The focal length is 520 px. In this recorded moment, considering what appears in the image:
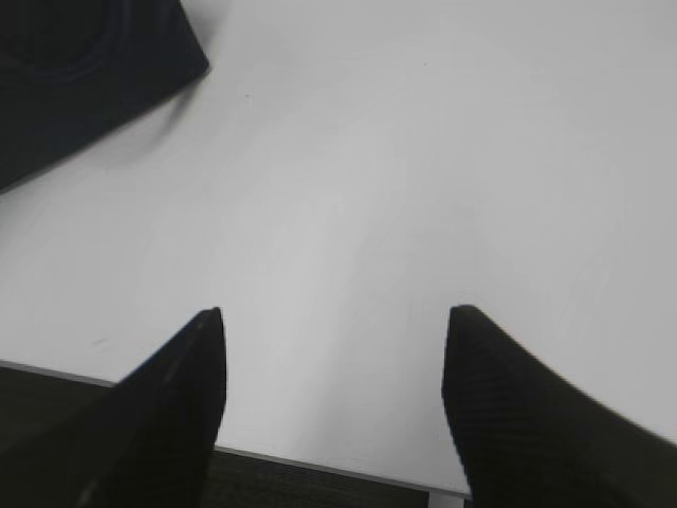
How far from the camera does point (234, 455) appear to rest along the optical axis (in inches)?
12.63

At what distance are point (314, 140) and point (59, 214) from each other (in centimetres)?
21.7

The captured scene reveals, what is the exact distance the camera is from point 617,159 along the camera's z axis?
1.482ft

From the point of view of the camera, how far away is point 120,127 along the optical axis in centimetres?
46.5

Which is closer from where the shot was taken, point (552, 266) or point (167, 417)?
point (167, 417)

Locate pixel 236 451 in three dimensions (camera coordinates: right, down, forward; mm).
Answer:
(-64, 132, 318)

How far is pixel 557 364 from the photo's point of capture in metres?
0.348

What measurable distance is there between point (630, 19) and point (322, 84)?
0.353 m

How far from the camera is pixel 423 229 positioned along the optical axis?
0.409m

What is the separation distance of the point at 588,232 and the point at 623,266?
0.035 m

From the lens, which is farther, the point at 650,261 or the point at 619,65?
the point at 619,65

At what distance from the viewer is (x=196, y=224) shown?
411mm

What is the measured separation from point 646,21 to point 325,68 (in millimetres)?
359

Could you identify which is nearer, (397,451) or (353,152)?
(397,451)

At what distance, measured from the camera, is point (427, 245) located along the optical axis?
15.79 inches

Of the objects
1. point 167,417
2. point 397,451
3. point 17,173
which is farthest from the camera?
point 17,173

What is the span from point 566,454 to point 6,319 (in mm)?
396

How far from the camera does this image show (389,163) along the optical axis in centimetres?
44.9

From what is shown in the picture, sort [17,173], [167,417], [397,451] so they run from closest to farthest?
[167,417] → [397,451] → [17,173]

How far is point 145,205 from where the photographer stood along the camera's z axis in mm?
421

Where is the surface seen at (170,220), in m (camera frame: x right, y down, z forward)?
(-0.135, -0.011, 0.413)

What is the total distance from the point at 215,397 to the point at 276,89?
43.1cm

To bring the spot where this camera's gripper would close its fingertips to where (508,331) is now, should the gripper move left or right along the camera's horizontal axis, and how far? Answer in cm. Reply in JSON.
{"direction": "right", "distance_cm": 11.7}

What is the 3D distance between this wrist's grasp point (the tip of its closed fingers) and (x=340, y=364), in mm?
235

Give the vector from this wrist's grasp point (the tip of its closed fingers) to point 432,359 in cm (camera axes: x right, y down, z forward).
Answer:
(6.3, 5.8, 22.9)

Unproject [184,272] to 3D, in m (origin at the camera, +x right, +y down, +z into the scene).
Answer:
(-0.116, 0.028, 0.386)

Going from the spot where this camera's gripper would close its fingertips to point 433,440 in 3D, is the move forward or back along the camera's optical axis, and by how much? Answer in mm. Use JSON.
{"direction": "forward", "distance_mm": 200}
